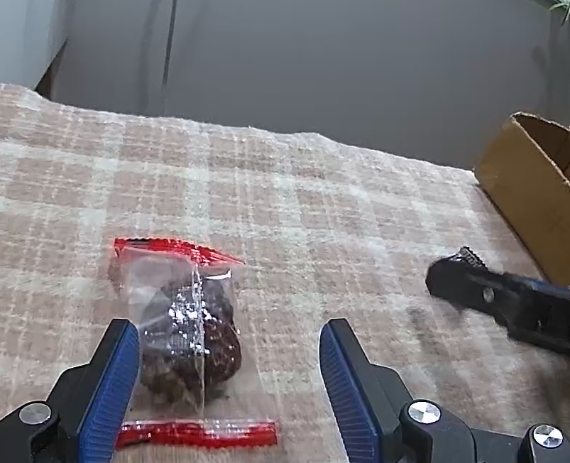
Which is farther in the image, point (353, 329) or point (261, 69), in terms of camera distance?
point (261, 69)

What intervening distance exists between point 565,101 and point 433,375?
2.891ft

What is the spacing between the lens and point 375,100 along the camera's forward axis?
0.717m

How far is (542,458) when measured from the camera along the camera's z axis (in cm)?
6.3

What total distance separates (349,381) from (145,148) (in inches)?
6.75

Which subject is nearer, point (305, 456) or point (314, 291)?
point (305, 456)

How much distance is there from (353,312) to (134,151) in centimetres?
13.5

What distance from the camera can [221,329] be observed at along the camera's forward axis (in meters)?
0.139

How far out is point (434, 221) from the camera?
10.46 inches

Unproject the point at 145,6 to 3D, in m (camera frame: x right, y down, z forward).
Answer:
(-0.191, -0.320, 0.537)

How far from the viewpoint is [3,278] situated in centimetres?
14.0

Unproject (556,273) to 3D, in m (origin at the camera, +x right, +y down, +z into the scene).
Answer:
(0.190, 0.030, 0.261)

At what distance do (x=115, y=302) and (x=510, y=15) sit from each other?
77.6 centimetres

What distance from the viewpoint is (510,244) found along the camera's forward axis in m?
0.283

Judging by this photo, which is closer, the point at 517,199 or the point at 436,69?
the point at 517,199

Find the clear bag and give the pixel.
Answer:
(185, 334)

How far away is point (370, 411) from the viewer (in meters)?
0.082

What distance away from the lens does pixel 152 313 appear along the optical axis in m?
0.137
